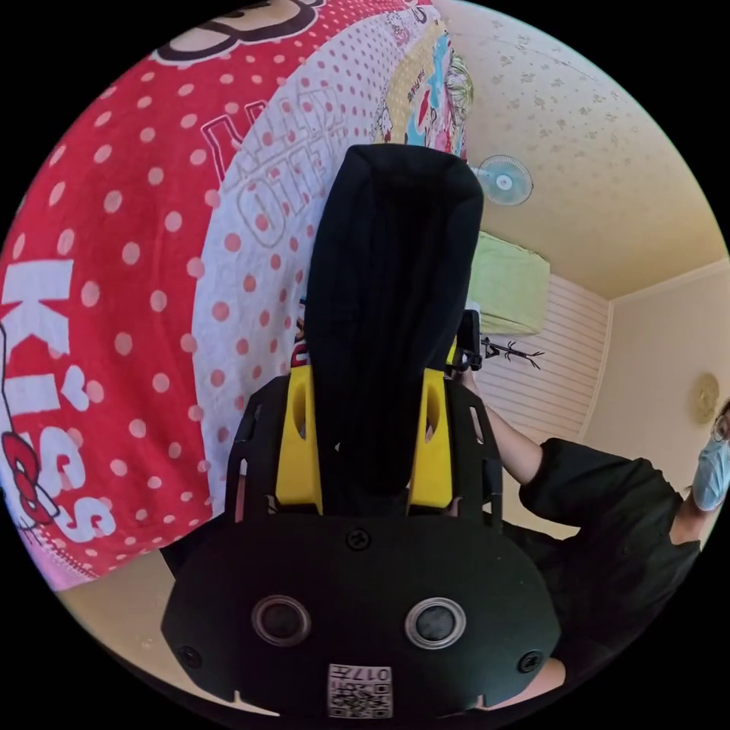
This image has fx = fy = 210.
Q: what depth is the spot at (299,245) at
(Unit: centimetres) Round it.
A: Maybe 14 cm.
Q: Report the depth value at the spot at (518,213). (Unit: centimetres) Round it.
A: I'd say 139 cm.
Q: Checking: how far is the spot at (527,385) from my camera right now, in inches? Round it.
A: 95 in, roughly.
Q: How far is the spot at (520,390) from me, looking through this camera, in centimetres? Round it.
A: It's about 247 cm away.
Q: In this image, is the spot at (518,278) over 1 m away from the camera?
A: Yes
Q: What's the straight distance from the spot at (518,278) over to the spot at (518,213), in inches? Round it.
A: Roughly 31 in.
